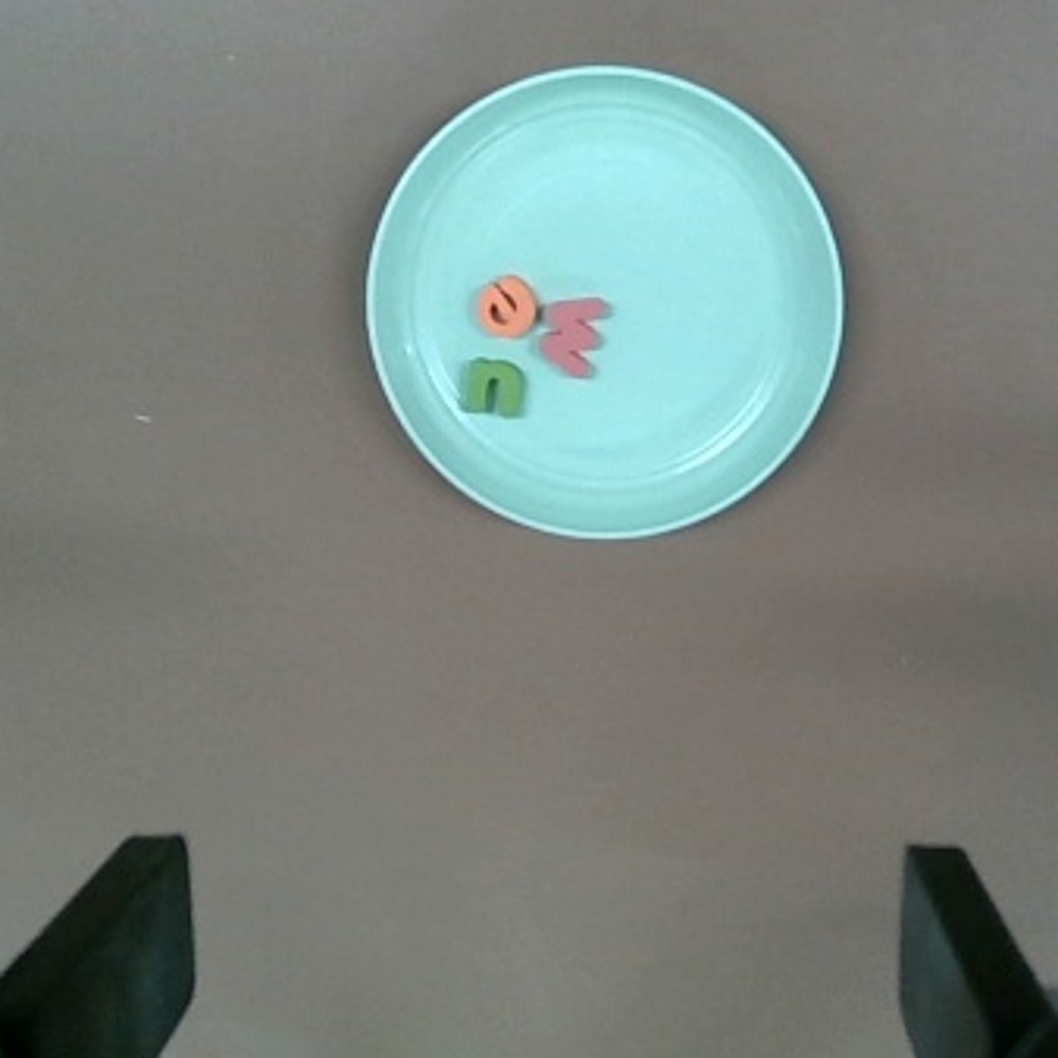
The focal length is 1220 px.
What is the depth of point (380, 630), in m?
0.568
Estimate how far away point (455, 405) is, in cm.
53.2
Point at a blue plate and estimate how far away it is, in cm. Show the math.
Position in the image: (599, 183)
Edge pixels: (367, 302), (840, 302)
Apparent size = 840 − 367 = 473 px
Actual size ≈ 19.8 cm
Distance from the camera = focal length × actual size / apparent size = 1220 × 19.8 / 473 = 51.1 cm
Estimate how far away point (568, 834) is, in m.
0.592
